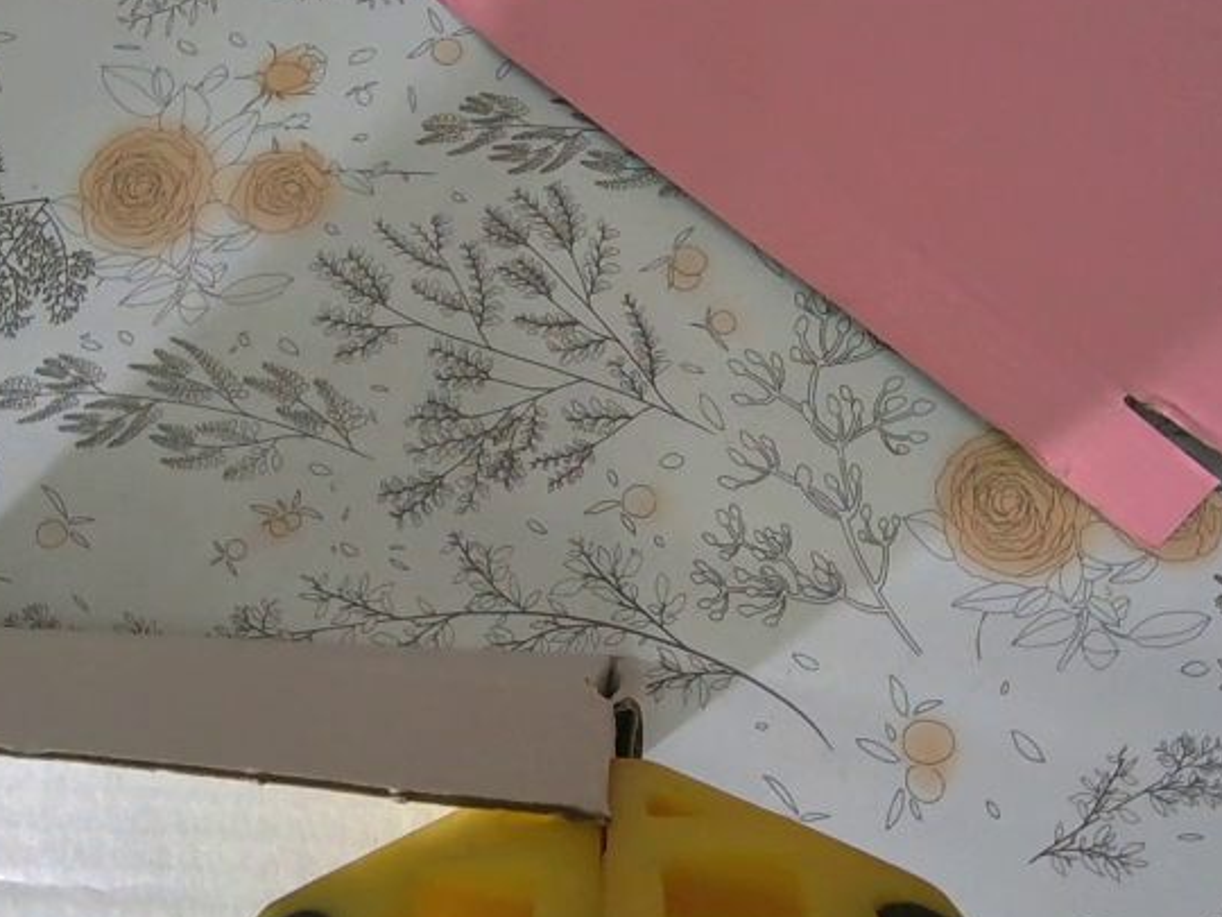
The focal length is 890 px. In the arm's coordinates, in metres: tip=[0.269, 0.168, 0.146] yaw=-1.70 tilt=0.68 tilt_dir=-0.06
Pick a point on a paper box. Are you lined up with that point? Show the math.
Paper box: pixel (69, 786)
Where the gripper would land if lowered straight down: (626, 744)
Offset right in the picture ≈ -0.048 m
Offset up in the picture ≈ 0.004 m
Picture right, in the arm's axes = (cos(yaw), sin(yaw)) = (cos(-1.70), sin(-1.70)) = (-0.129, -0.992)
Picture up, in the arm's axes = (-sin(yaw), cos(yaw)) = (0.992, -0.129)
Move = offset right × picture right + offset up × picture up = -0.048 × (-0.129, -0.992) + 0.004 × (0.992, -0.129) = (0.010, 0.047) m
New position = tip + move = (0.269, 0.168) + (0.010, 0.047) = (0.279, 0.215) m
Distance to move = √(0.010² + 0.047²) = 0.048 m
Lined up (within 0.02 m)? 0.048 ≥ 0.02, so no
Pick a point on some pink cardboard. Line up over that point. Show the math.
Pink cardboard: pixel (1014, 141)
Where the gripper would land if lowered straight down: (626, 744)
Offset right in the picture ≈ 0.107 m
Offset up in the picture ≈ 0.150 m
Picture right, in the arm's axes = (cos(yaw), sin(yaw)) = (cos(-1.70), sin(-1.70)) = (-0.129, -0.992)
Picture up, in the arm's axes = (-sin(yaw), cos(yaw)) = (0.992, -0.129)
Move = offset right × picture right + offset up × picture up = 0.107 × (-0.129, -0.992) + 0.150 × (0.992, -0.129) = (0.135, -0.125) m
New position = tip + move = (0.269, 0.168) + (0.135, -0.125) = (0.404, 0.043) m
Distance to move = √(0.135² + (-0.125)²) = 0.184 m
Lined up before moving (within 0.02 m)? 0.184 ≥ 0.02, so no
